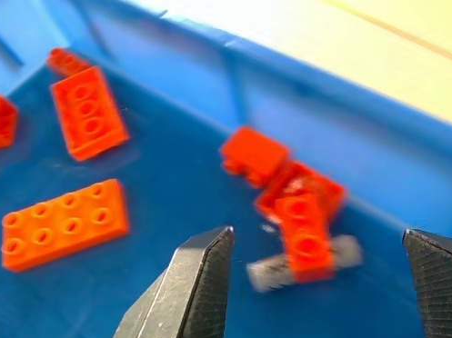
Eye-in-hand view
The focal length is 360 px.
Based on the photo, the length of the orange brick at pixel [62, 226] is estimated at 0.062 m.
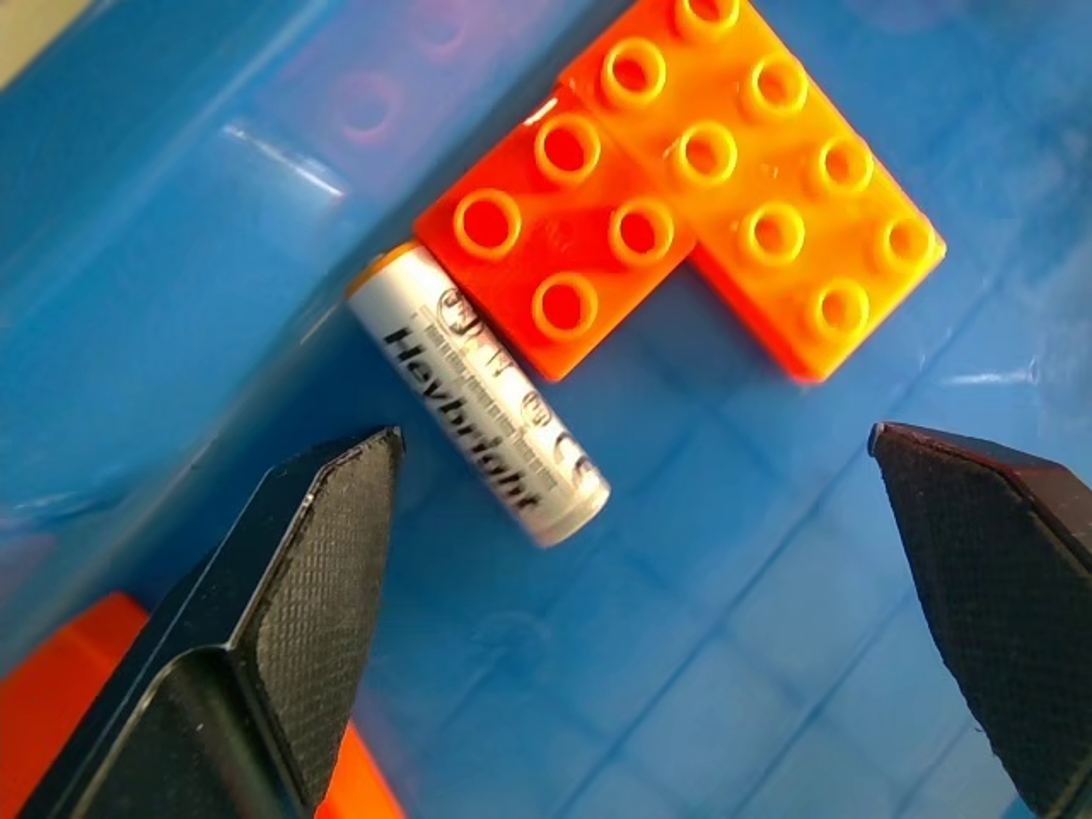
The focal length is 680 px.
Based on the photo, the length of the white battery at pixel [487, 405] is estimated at 0.046 m.
